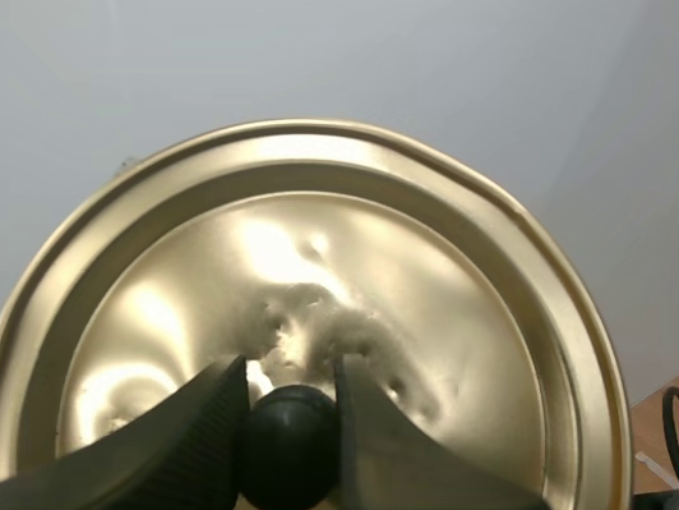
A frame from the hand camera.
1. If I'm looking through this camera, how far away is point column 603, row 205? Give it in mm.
555 millimetres or so.
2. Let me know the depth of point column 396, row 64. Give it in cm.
It's roughly 44.0 centimetres from the lens.
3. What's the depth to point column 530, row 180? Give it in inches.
20.5 inches from the camera.
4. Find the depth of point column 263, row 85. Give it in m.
About 0.408 metres.
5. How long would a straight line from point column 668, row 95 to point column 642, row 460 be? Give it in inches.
About 16.9 inches.
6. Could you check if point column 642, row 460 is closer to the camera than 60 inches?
yes
